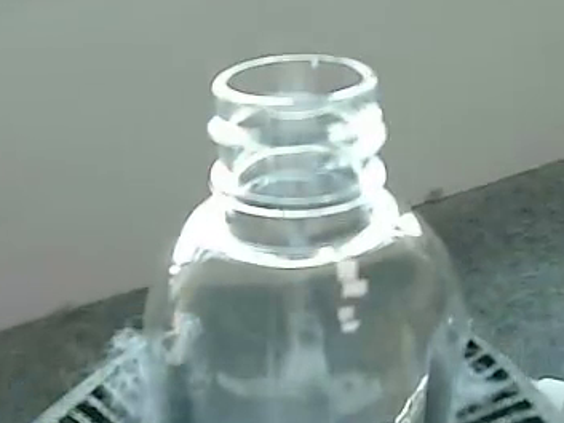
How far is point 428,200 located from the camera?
0.51 m

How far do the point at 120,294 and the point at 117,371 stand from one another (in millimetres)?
366

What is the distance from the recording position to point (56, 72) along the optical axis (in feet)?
1.33

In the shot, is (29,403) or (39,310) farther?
(39,310)

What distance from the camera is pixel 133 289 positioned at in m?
0.47

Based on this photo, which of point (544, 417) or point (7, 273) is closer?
point (544, 417)

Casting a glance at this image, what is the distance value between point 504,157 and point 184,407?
0.44 meters

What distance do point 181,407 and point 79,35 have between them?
33.4cm

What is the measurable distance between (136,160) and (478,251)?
21.2 cm

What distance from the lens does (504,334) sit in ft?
1.19

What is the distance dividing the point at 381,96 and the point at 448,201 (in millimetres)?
90

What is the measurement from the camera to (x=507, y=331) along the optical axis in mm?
364

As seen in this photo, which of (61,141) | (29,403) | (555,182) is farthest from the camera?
(555,182)

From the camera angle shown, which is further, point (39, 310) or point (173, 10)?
point (39, 310)

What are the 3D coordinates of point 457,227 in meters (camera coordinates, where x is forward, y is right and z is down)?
(0.469, 0.111, 0.010)

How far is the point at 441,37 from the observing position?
0.47 metres

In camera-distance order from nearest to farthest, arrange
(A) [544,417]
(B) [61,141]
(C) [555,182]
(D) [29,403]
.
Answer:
(A) [544,417], (D) [29,403], (B) [61,141], (C) [555,182]

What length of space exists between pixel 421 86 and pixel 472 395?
1.273 feet

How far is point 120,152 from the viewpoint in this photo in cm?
43.2

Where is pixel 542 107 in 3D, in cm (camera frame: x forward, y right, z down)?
(50.6, 17.5, -7.0)

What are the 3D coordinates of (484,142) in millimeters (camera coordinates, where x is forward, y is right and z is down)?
(503, 137, -46)

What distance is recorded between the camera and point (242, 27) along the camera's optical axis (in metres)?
0.43

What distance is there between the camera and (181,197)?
17.87 inches
